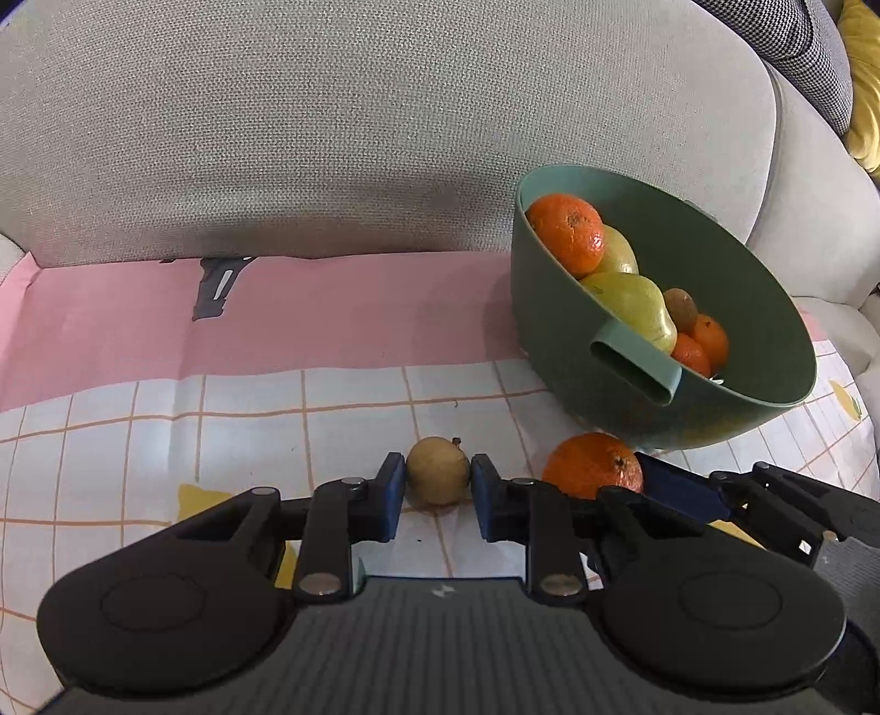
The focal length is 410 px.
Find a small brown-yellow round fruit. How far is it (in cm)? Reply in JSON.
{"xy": [435, 462], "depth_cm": 14.3}
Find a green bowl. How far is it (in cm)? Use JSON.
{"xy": [725, 289], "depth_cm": 23.8}
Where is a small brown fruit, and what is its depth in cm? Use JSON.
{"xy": [680, 303], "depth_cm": 20.8}
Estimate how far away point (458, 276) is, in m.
0.258
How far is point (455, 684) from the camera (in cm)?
4.1
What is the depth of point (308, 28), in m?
0.174
